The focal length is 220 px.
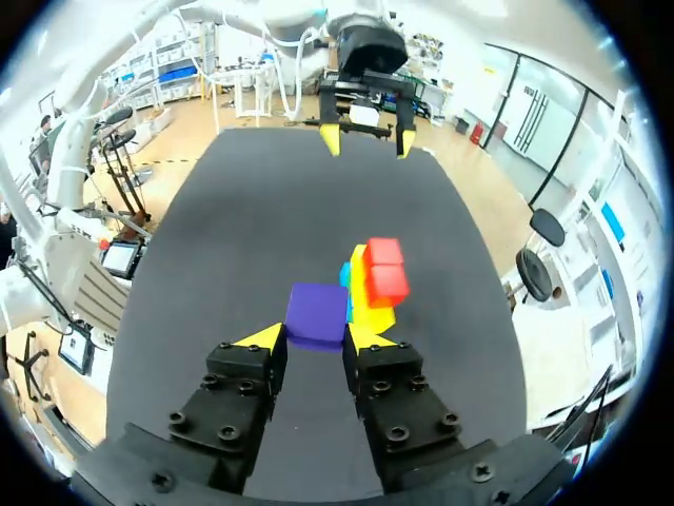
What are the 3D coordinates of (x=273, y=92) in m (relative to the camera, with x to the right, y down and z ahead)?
(-0.876, -2.749, 3.250)

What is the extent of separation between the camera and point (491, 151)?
10.519ft

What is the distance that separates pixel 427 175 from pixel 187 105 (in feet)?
13.75

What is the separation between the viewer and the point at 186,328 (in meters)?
0.24

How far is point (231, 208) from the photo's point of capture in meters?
0.38

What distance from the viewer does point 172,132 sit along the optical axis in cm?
216.7

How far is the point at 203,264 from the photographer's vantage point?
0.30 metres

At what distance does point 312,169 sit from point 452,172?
2527mm

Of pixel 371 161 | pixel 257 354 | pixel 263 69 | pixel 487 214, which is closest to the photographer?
pixel 257 354

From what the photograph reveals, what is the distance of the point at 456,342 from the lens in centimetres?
27.2

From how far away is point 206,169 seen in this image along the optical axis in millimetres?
441

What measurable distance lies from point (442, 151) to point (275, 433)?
3.42 m

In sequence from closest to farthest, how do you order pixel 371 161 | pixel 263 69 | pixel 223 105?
pixel 371 161 < pixel 263 69 < pixel 223 105

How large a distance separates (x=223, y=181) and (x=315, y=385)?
1.330 feet

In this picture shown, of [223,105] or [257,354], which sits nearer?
[257,354]

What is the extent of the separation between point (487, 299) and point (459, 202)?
273 millimetres

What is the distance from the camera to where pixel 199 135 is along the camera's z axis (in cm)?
210.8

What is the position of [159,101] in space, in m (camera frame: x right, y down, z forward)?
(-3.200, -2.825, 2.795)

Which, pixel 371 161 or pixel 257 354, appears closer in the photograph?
pixel 257 354

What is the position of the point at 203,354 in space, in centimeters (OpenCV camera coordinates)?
(-14.7, 13.7, 22.5)

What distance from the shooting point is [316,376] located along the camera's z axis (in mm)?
232

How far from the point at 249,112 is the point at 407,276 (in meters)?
3.07

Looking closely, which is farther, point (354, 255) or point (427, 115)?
point (427, 115)
